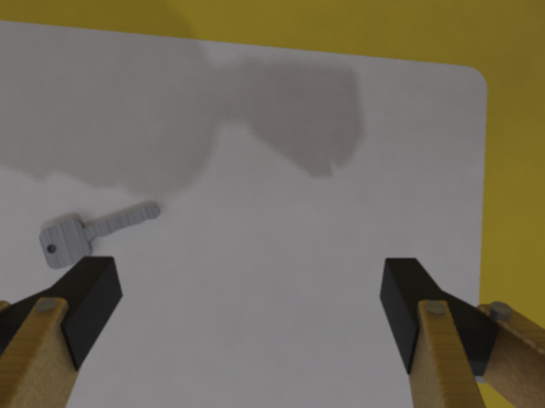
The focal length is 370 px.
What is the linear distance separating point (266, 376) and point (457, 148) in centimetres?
13.2

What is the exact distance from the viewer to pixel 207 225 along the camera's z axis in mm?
163

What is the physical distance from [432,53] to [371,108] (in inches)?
1.54

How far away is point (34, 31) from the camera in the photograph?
0.167 meters

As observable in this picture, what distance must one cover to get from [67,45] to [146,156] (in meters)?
0.061

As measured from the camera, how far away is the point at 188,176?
0.539 feet

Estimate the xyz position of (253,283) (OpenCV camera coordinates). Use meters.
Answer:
(-0.008, 0.035, 0.162)

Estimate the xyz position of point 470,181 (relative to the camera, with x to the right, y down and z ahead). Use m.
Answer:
(0.090, -0.010, 0.168)

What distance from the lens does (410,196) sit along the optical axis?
16.7cm

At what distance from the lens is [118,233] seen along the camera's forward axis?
0.530ft

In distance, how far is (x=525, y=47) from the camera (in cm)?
17.4

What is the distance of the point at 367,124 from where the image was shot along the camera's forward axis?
0.169 m

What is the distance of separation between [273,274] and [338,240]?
3.3 cm

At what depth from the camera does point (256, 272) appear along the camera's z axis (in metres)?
0.162
